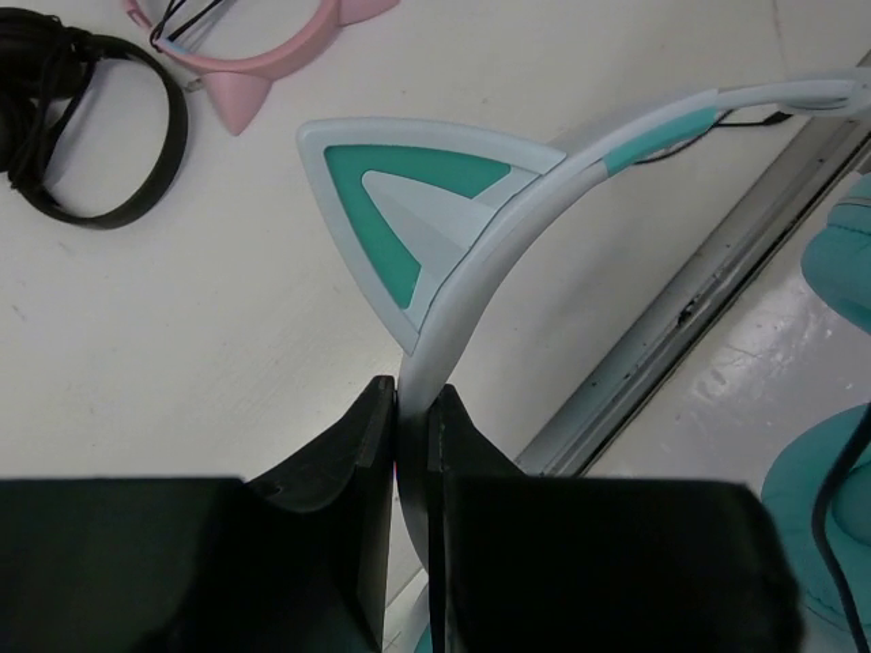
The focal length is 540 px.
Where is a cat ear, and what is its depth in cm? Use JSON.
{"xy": [410, 191], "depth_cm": 10.8}
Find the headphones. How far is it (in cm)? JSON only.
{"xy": [49, 60], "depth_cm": 39.1}
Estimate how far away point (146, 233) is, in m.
0.424
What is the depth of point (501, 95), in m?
0.411
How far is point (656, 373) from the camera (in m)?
0.392
